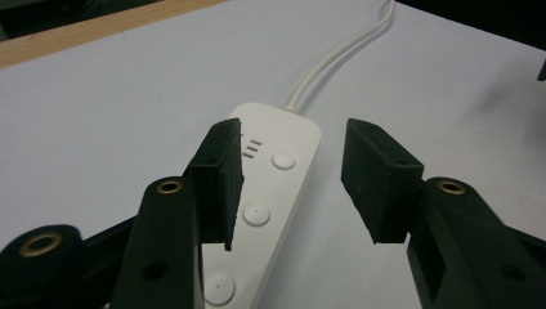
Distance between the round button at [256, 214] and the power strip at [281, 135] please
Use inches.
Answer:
2.5 in
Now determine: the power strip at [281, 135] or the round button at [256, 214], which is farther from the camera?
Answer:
the power strip
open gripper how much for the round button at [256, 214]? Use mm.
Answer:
14 mm
